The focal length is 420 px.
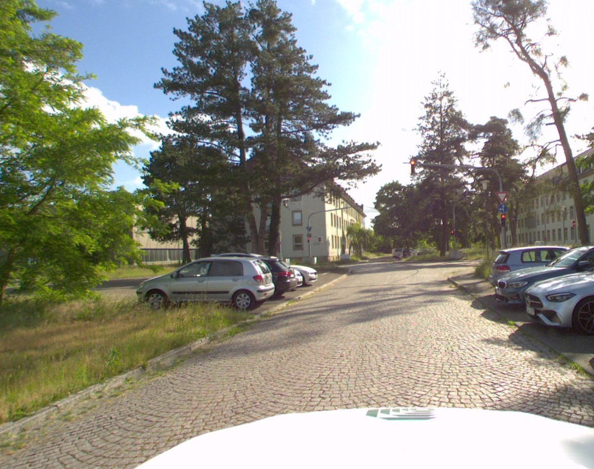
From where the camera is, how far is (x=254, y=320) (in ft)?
34.9

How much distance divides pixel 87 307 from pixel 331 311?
6.15 meters

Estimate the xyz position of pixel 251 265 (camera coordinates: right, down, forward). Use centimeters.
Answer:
(-116, 89, 1273)

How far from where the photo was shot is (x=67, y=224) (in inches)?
543

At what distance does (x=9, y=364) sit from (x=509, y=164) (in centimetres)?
4844

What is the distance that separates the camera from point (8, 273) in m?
13.3

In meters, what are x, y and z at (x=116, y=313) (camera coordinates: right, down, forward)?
(-4.18, 1.93, 11.54)

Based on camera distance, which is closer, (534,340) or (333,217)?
(534,340)

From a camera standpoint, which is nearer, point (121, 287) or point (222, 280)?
point (222, 280)

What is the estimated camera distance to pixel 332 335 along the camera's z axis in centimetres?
764

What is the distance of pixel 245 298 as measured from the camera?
41.2ft

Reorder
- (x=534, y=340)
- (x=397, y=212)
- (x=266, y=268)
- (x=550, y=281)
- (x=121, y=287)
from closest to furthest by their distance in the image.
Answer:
(x=534, y=340), (x=550, y=281), (x=266, y=268), (x=121, y=287), (x=397, y=212)

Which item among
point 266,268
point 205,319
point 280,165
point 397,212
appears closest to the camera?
point 205,319

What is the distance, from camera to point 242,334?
8.96 meters

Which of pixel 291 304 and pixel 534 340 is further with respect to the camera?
pixel 291 304

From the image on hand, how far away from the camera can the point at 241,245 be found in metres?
58.8

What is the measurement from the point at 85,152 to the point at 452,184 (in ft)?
144

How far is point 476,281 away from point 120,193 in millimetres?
12719

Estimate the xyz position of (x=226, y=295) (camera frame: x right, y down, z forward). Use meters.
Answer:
(-1.82, 1.71, 12.66)

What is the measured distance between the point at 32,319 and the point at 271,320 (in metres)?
5.39

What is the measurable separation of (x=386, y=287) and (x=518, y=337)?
32.4ft

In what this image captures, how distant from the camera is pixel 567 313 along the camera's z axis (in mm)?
6240

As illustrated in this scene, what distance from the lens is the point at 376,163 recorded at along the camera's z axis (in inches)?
1198
